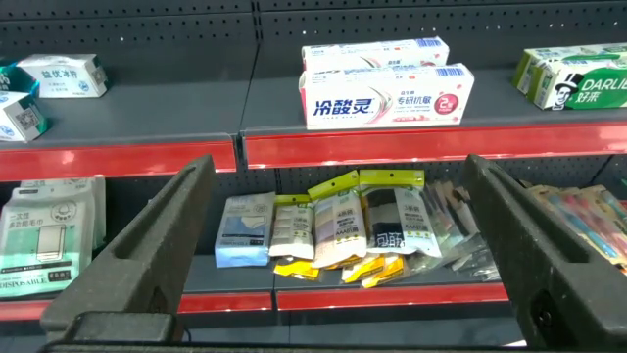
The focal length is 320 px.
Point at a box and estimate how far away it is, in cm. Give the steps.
Position in the image: (397, 96)
Endpoints: (302, 99), (470, 94)
Span in pixels = √((470 - 302)² + (99 - 94)²) = 168 px
Physical span ≈ 18.2 cm
Depth = focal length × physical span / span in pixels = 320 × 18.2 / 168 = 34.7 cm
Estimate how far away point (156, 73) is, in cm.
52.0
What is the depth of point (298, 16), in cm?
57.6
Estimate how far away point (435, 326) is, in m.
0.947
